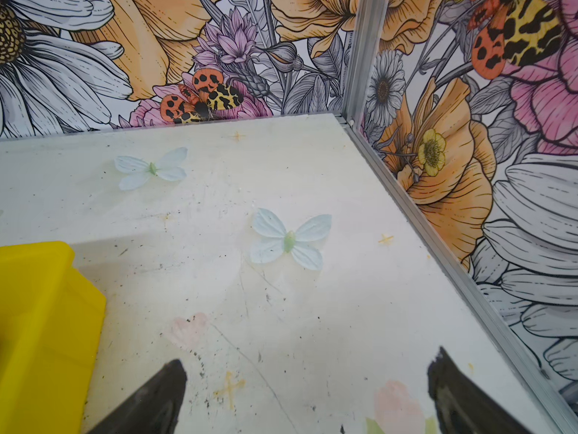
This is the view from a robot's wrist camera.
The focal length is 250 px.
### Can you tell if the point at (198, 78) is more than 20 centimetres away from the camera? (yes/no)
yes

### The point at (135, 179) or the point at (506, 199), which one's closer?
the point at (506, 199)

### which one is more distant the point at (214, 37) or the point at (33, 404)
the point at (214, 37)

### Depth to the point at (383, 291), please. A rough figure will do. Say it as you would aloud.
twenty-six centimetres

